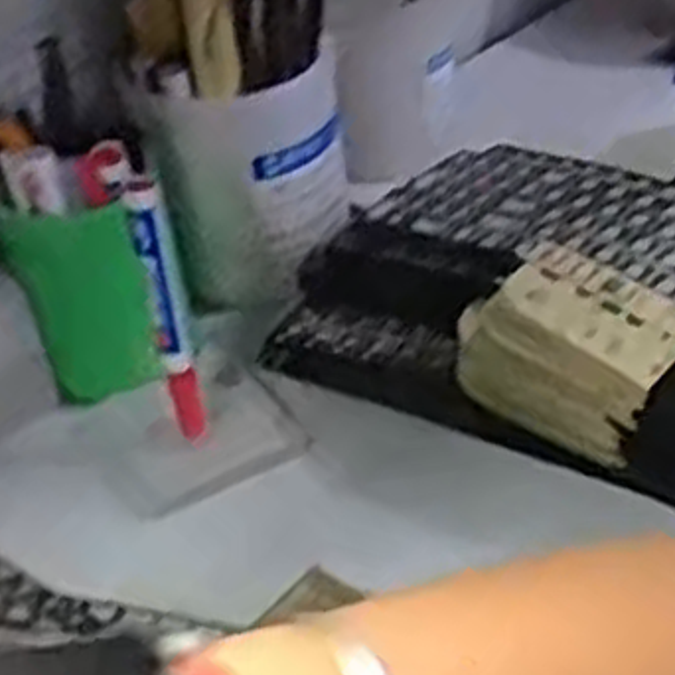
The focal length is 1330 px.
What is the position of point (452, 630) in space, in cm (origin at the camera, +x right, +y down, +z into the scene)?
(2.9, 7.4, 33.2)

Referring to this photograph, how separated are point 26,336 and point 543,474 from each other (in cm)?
27.8

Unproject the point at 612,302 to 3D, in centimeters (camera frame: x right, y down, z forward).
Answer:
(13.2, -1.7, 63.0)

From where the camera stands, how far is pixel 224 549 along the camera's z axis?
651 millimetres

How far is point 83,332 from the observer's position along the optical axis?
73.5 centimetres

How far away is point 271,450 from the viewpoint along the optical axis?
0.707m

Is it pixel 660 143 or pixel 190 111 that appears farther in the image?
pixel 660 143

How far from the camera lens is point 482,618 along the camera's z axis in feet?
1.096

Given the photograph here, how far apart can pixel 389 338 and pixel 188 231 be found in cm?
14.3

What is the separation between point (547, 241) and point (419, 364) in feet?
0.302

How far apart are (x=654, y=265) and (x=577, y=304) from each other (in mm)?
48

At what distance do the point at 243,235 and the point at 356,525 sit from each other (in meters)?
0.206

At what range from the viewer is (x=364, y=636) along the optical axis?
1.062 ft

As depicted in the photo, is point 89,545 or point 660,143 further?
point 660,143

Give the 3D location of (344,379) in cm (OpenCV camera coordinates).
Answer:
(0.4, 2.3, 72.1)

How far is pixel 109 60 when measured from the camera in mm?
744

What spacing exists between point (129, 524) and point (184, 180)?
19.8 centimetres

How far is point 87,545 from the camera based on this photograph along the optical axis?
2.250ft

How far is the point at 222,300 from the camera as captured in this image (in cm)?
78.7

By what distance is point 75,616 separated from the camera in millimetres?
606
